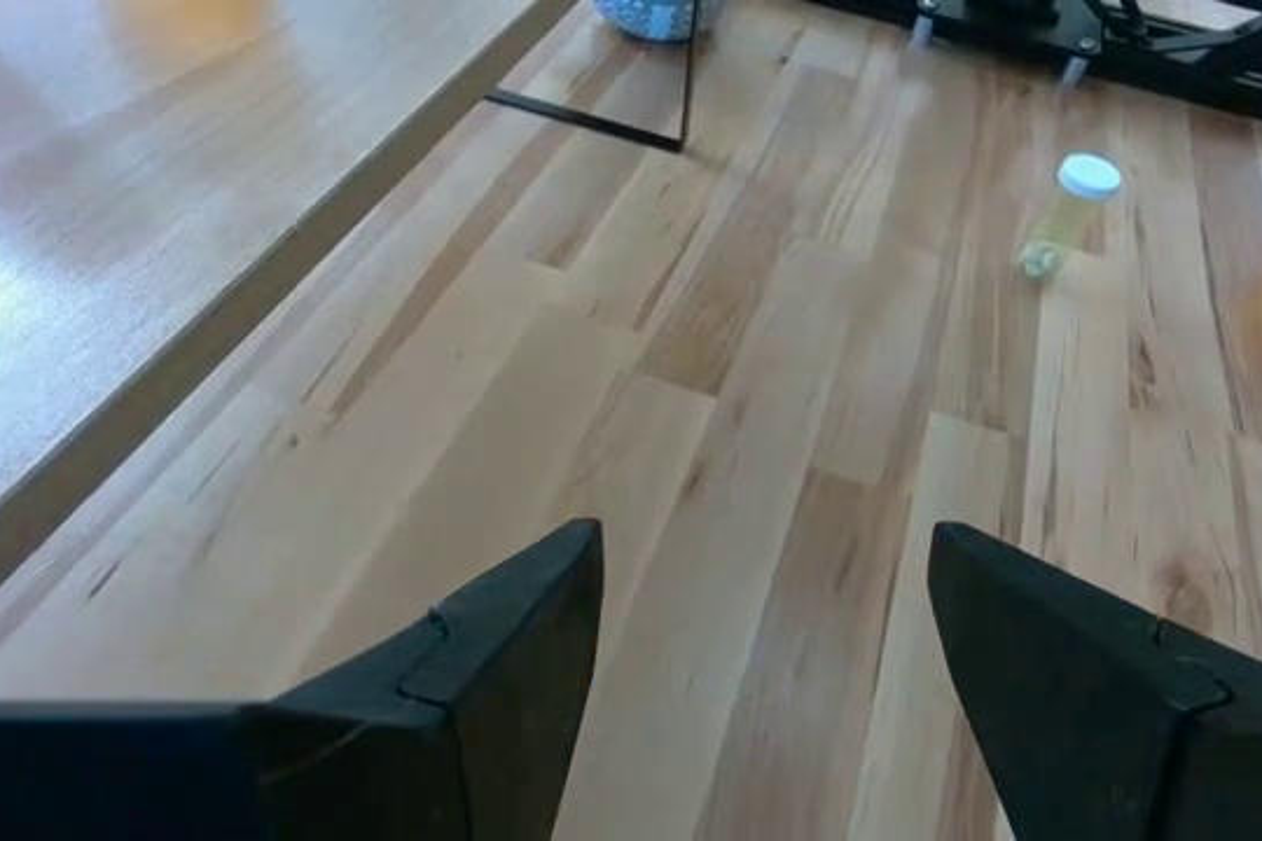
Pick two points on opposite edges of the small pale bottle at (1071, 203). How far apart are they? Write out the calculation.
True span ≈ 6.4 cm
Edge pixels: (1024, 275), (1102, 158)
Span in pixels = √((1102 - 1024)² + (275 - 158)²) = 141 px
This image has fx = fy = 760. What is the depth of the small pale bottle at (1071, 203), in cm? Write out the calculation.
Distance = focal length · true span / span in pixels = 760 · 6.4 / 141 = 34.5 cm
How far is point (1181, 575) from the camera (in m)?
0.29
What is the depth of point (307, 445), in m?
0.28
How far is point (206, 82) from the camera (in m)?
0.17
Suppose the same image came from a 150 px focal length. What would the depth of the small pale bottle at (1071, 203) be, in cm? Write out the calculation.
Distance = focal length · true span / span in pixels = 150 · 6.4 / 141 = 6.8 cm
